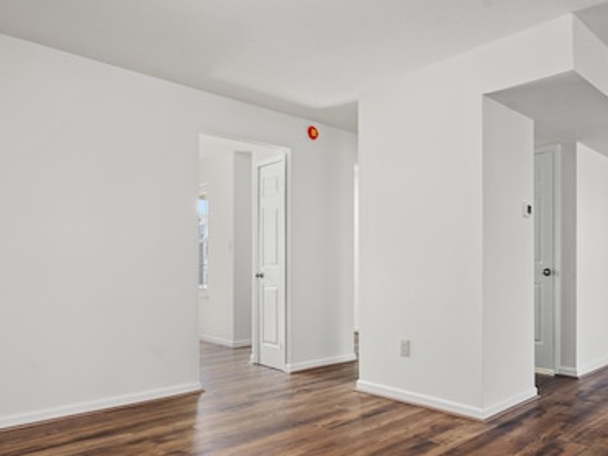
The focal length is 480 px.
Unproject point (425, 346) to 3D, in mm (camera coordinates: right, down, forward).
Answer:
(911, 890, 3479)

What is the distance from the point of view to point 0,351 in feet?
11.0

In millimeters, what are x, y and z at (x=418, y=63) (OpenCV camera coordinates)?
(849, -1192, 3554)

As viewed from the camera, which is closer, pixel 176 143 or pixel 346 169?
pixel 176 143

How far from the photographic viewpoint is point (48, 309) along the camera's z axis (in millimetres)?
3551

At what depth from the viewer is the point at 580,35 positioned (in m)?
2.80

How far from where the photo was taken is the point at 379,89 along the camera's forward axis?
13.2 feet

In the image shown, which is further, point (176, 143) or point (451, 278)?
point (176, 143)

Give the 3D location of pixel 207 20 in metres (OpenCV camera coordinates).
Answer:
(-0.55, -1.24, 3.17)

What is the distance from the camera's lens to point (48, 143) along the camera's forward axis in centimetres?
365

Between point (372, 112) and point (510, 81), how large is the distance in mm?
1271

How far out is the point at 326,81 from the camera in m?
3.99

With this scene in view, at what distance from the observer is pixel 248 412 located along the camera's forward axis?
345cm

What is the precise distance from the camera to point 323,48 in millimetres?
3411

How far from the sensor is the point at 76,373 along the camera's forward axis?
3614mm

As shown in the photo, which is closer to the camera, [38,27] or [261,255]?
[38,27]

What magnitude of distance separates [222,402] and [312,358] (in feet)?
4.50

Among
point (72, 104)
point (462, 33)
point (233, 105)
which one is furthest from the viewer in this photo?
point (233, 105)

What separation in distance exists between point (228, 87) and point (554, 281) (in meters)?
3.45

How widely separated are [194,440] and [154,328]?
4.13 ft

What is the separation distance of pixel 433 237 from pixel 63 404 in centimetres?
284

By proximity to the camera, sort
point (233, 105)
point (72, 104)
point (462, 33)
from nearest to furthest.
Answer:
1. point (462, 33)
2. point (72, 104)
3. point (233, 105)

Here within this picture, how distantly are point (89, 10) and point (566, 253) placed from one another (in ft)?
13.7
